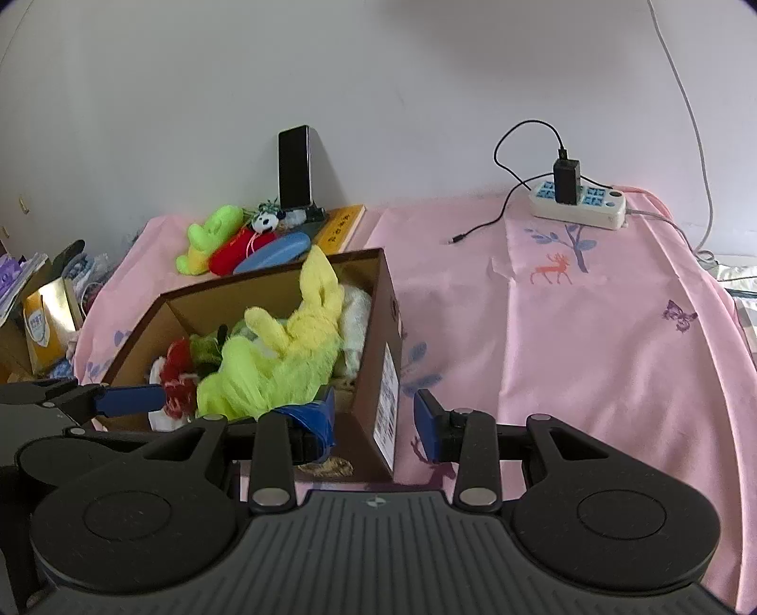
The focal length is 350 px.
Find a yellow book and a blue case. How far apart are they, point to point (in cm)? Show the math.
Yellow book: at (341, 227), depth ≈ 66.3 cm
Blue case: at (274, 252), depth ≈ 59.4 cm
Difference in the image plane ≈ 12.5 cm
Depth difference = 66.3 − 59.4 = 6.9 cm
Distance = √(difference in the image plane² + depth difference²) = √(12.5² + 6.9²) = 14.3 cm
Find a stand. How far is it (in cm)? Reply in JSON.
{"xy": [316, 213], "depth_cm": 70.9}
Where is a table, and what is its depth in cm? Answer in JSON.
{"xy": [584, 339], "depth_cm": 33.5}
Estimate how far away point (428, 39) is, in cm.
46.7
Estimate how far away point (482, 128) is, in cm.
55.5
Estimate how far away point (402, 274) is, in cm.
51.0
